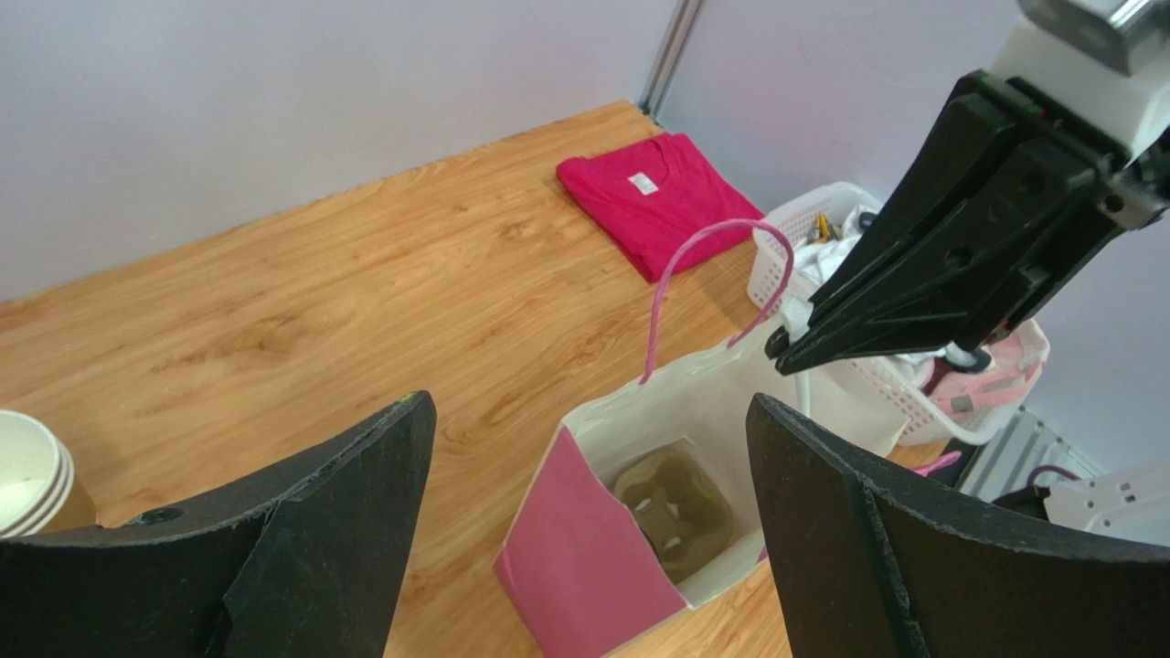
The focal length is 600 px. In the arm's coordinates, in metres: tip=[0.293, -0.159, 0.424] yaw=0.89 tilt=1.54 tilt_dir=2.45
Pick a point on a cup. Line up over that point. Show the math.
Cup: pixel (47, 504)
Spot straight below the gripper: below the picture
Error right in the picture ≈ -0.276 m
Error up in the picture ≈ 0.063 m
Picture right, in the arm's axes = (cos(yaw), sin(yaw)) = (cos(0.89), sin(0.89)) = (0.629, 0.777)
Picture up, in the arm's axes = (-sin(yaw), cos(yaw)) = (-0.777, 0.629)
Move = error right × picture right + error up × picture up = -0.276 × (0.629, 0.777) + 0.063 × (-0.777, 0.629) = (-0.223, -0.175) m
New position = tip + move = (0.293, -0.159) + (-0.223, -0.175) = (0.070, -0.334) m
Distance to move = √((-0.223)² + (-0.175)²) = 0.283 m
Already lined up (within 0.02 m)? 0.283 ≥ 0.02, so no
